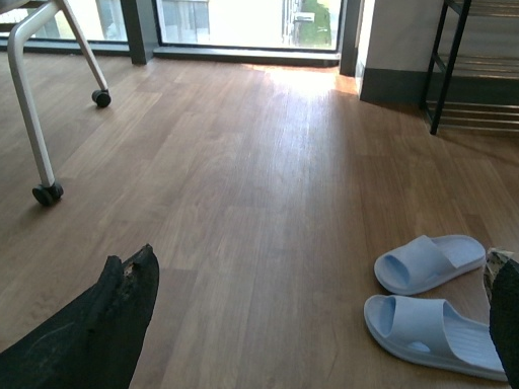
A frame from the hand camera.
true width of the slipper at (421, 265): 9 cm
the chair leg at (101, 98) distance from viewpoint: 134 cm
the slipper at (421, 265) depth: 73 cm
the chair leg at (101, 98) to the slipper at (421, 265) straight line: 113 cm
